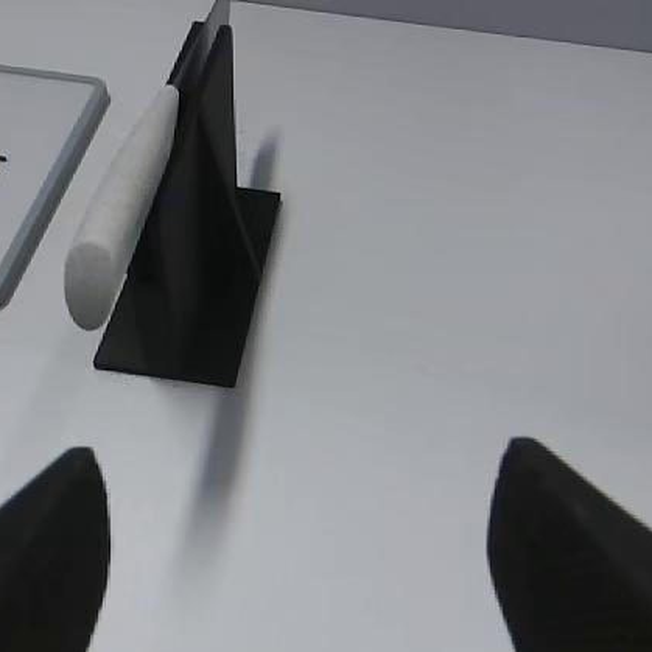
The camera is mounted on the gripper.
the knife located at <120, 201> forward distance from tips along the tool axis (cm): 18.6
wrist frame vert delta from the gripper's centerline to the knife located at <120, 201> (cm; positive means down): -0.3
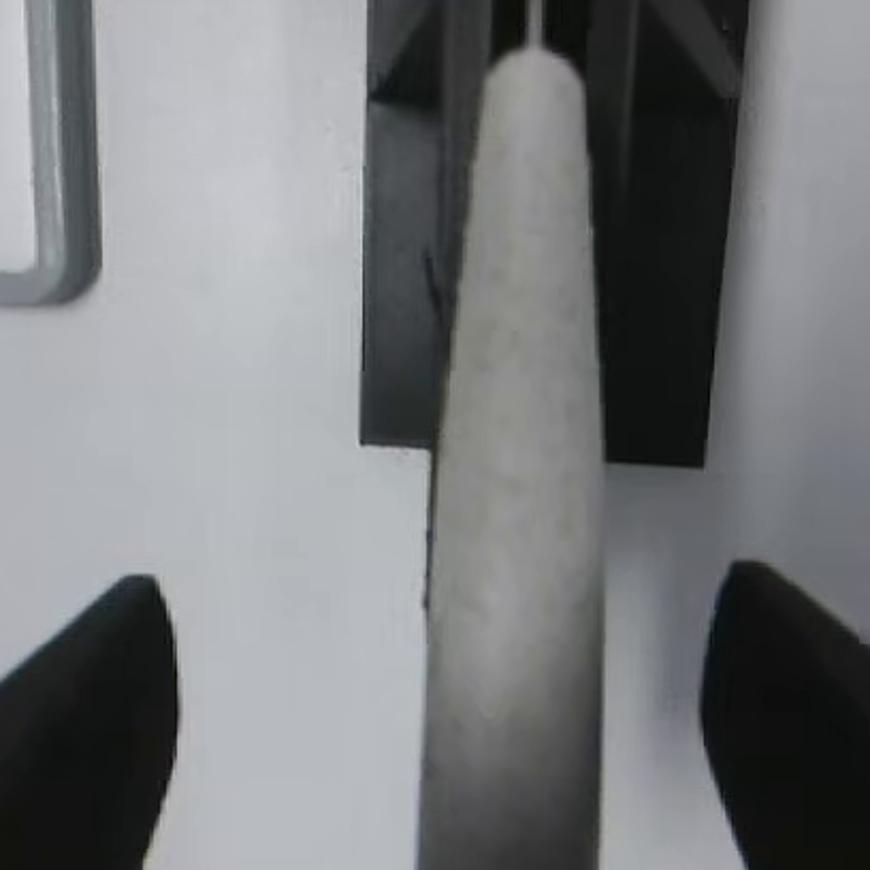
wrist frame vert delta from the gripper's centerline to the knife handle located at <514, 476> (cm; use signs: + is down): -3.1
